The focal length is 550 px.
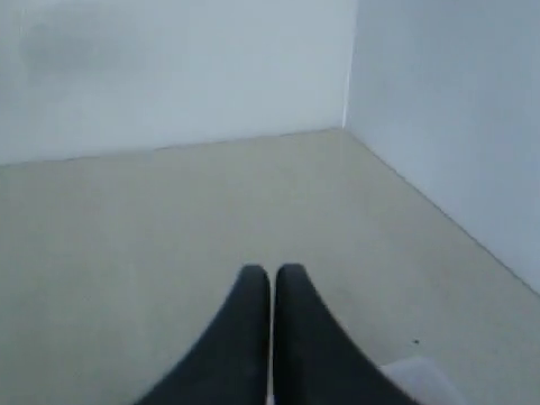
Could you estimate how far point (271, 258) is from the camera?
0.622m

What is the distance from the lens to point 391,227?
2.273ft

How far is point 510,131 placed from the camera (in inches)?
23.16

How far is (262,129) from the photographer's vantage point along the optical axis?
3.005 ft

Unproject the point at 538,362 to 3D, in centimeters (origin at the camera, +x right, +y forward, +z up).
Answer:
(24.4, 51.8, -14.5)

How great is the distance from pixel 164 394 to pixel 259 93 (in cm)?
82.6

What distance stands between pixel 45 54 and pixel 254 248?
1.251ft

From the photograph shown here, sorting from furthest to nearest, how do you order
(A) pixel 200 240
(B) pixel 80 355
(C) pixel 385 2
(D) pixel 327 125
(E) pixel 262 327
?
(D) pixel 327 125 → (C) pixel 385 2 → (A) pixel 200 240 → (B) pixel 80 355 → (E) pixel 262 327

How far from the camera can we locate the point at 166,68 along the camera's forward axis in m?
0.795

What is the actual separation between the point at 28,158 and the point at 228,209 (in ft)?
1.026

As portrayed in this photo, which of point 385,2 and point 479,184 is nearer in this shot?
point 479,184

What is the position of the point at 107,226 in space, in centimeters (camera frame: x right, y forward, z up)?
(-19.2, 66.1, -2.7)

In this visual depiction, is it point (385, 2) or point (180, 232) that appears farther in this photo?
point (385, 2)

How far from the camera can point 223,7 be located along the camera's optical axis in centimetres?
77.2

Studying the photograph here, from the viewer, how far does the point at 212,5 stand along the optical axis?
76.5 cm

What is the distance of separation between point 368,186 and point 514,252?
22.0 cm

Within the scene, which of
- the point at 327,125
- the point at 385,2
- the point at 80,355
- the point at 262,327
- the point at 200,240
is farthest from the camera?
the point at 327,125

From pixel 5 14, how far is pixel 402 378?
616 millimetres

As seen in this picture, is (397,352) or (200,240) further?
(200,240)

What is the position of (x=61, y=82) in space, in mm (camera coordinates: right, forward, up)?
(-285, 752, 164)

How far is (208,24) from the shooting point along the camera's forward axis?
0.778m

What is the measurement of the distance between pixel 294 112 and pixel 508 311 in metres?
0.478

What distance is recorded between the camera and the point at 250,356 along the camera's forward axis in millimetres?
83
